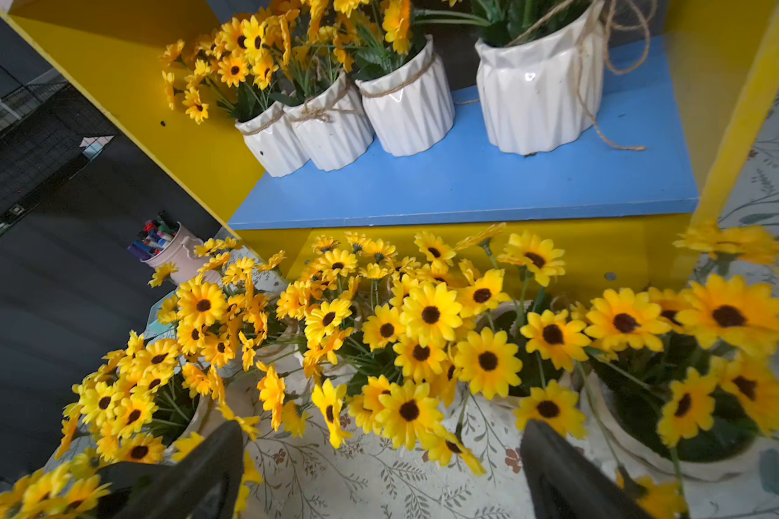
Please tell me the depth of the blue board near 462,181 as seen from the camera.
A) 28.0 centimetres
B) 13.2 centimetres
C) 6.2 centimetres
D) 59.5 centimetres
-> A
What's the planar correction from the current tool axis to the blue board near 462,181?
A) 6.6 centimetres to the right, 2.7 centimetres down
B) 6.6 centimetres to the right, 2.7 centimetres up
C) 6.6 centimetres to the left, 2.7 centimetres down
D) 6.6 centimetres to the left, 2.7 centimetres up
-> B
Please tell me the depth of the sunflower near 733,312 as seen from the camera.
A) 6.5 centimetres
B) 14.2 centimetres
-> B
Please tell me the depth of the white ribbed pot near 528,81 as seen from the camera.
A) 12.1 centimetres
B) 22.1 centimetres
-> B
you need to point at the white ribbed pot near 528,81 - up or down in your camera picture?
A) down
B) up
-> B
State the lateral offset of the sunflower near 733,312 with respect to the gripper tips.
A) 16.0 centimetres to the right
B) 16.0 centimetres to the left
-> A
